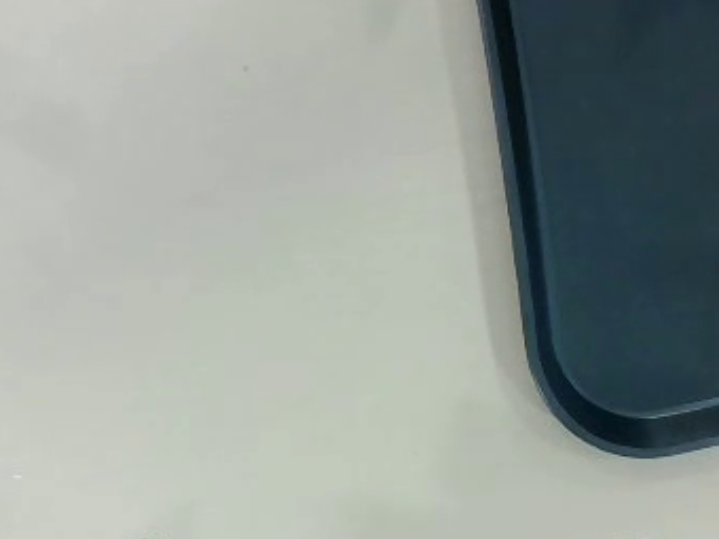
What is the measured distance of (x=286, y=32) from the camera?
291 millimetres

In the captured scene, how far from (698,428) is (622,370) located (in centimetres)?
4.5

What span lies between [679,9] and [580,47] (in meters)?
0.05

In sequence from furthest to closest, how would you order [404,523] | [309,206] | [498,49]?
[404,523] > [309,206] > [498,49]

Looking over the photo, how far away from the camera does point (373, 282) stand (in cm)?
30.6

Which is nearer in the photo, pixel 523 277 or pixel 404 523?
pixel 523 277

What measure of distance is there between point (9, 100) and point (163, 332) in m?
0.12

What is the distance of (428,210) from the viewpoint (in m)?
0.30

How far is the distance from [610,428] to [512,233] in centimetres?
9.4

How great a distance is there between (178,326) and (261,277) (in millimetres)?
40

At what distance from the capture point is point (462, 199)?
0.30 metres

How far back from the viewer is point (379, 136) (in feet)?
0.98

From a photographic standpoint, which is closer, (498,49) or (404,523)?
(498,49)

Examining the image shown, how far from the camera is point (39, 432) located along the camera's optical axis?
0.32m

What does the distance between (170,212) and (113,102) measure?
5.1cm

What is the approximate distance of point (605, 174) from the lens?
29.8cm

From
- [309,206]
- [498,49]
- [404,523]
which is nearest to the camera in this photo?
[498,49]

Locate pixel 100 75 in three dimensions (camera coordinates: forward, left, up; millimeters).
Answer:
(292, 104, 81)

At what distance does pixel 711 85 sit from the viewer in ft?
0.96

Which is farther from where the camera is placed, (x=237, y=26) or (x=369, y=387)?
(x=369, y=387)

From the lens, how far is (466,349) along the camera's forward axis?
0.31m

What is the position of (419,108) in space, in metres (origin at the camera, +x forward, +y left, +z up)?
(0.296, -0.023, 0.064)

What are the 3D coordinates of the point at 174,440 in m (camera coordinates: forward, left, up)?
(0.316, 0.080, -0.072)
